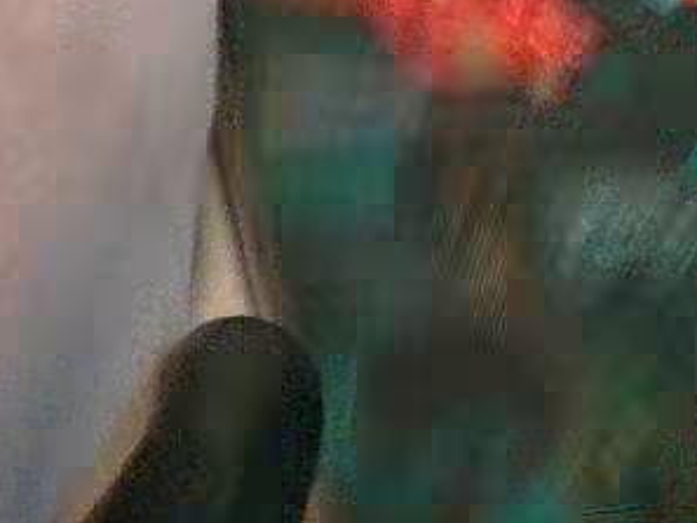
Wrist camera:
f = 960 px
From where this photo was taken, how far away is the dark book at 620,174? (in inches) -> around 5.7 inches
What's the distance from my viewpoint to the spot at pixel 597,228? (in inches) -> around 5.4 inches
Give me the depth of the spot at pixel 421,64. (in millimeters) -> around 152 millimeters
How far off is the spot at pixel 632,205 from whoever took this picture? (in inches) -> around 5.6 inches
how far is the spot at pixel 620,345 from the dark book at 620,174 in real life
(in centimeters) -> around 3.0 centimeters
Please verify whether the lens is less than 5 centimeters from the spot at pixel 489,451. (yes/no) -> no
